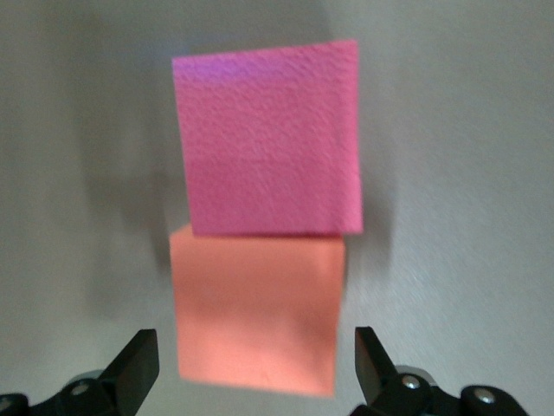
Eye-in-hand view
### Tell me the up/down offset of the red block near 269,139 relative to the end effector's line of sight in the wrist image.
It's 8.8 cm up.

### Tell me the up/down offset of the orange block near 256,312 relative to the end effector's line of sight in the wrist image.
It's 2.3 cm up.

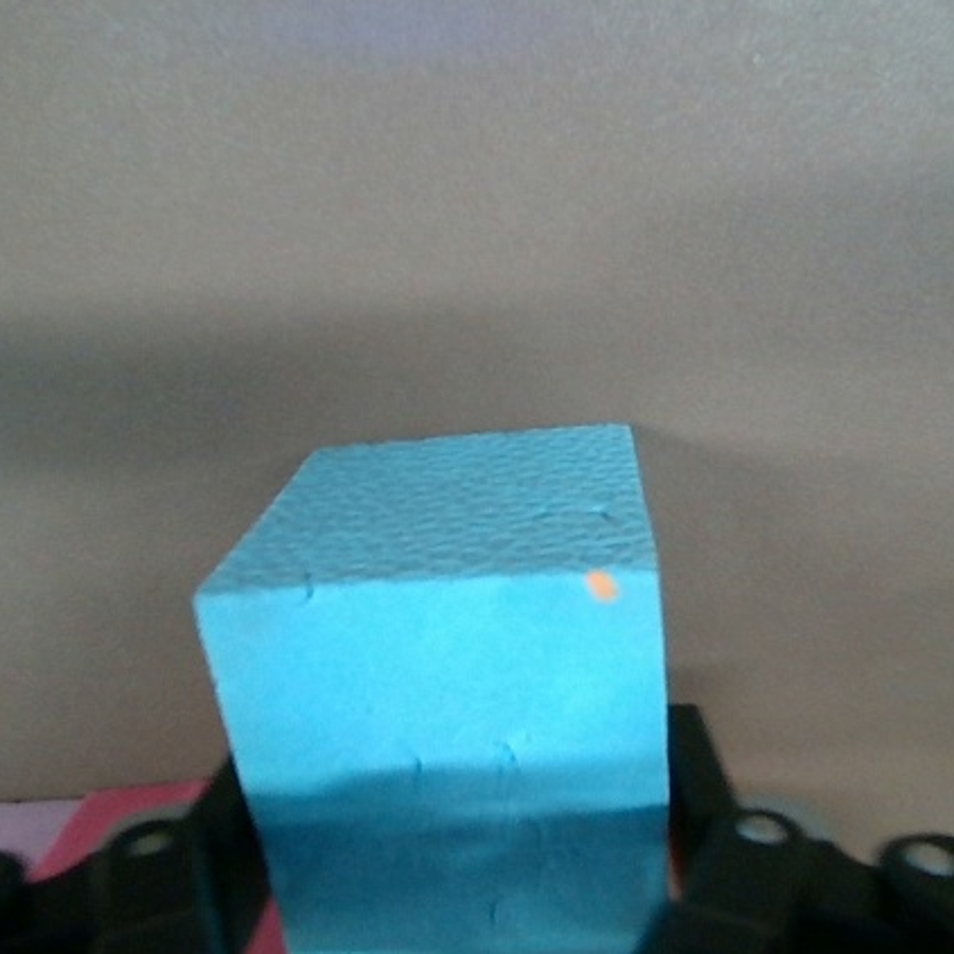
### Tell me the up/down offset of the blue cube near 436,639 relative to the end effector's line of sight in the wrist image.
It's 3.8 cm up.

